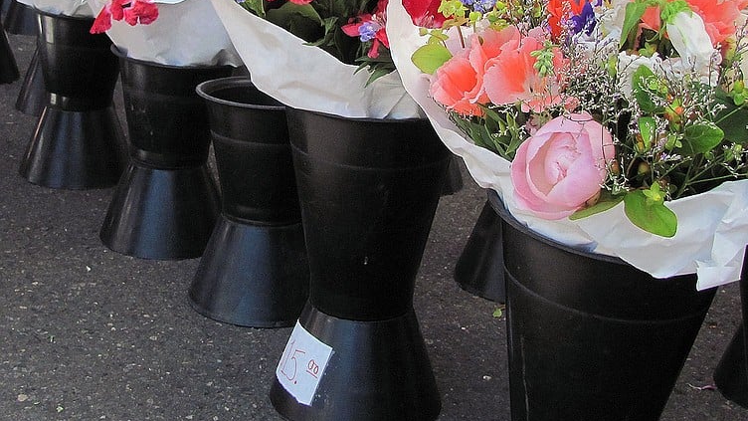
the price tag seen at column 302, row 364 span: 0.08 m
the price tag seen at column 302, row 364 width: 0.05 m
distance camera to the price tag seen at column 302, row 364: 1.67 m
